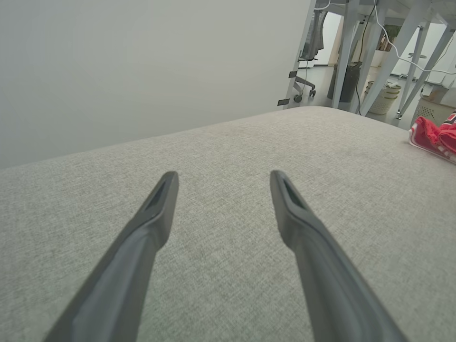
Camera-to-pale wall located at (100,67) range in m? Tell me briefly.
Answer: Maybe 0.39 meters.
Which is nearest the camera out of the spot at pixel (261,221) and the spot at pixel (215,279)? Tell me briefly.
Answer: The spot at pixel (215,279) is closest.
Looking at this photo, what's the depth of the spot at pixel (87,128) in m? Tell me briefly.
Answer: That's 0.43 meters.
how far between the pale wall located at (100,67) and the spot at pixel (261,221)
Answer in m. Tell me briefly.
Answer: roughly 0.41 meters
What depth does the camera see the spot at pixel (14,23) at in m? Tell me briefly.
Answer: 0.29 meters or so.
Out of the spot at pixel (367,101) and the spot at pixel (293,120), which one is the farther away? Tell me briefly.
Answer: The spot at pixel (367,101) is more distant.
